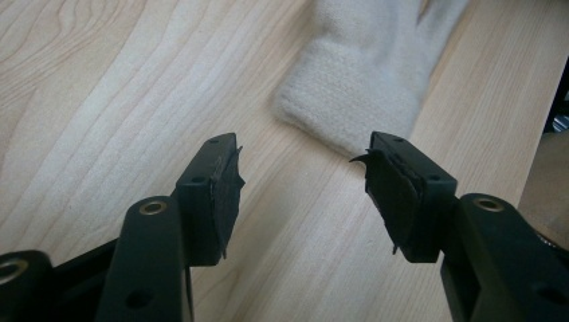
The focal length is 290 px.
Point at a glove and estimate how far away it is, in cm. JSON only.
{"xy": [352, 89], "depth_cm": 18.0}
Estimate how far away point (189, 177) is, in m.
0.080
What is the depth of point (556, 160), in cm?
21.6
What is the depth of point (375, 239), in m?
0.159
